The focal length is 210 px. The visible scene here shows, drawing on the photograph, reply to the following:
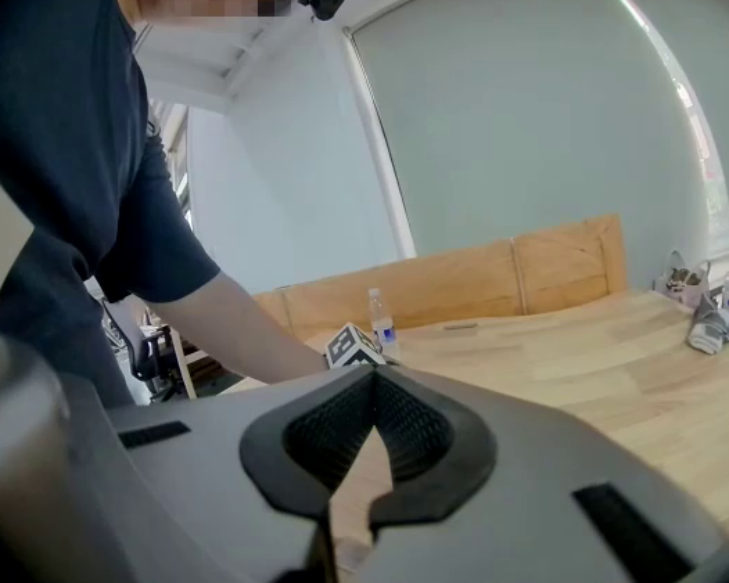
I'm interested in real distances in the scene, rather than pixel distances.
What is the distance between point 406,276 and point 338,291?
0.363 meters

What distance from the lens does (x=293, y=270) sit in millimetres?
1307

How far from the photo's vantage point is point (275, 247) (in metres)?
1.347

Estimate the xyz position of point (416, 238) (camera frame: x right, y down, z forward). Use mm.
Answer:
(256, -259, 989)

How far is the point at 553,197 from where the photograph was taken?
2.079 ft

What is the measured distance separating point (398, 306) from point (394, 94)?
1098mm

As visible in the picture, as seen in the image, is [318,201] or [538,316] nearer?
[538,316]

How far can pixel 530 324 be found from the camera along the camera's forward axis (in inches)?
21.03

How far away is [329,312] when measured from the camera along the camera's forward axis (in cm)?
109.9

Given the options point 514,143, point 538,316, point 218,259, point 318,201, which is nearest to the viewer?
point 538,316

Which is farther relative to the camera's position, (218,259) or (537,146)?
(218,259)

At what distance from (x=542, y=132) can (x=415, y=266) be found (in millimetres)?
844

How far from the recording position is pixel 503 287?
2.147ft

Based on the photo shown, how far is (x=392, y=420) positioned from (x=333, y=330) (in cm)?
104.7

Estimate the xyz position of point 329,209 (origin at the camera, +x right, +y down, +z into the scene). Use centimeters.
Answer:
(-19.1, -42.5, 104.2)

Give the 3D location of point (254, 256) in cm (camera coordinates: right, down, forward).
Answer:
(-85.2, -25.1, 151.6)

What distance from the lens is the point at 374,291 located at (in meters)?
0.608

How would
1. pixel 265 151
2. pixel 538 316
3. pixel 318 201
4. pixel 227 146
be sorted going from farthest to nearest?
pixel 227 146, pixel 265 151, pixel 318 201, pixel 538 316

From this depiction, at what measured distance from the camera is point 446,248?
3.050 ft

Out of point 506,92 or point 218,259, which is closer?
point 506,92

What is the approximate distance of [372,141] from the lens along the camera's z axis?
2.787ft

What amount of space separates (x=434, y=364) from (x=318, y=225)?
2.994 feet

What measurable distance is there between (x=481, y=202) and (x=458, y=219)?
13.2 centimetres
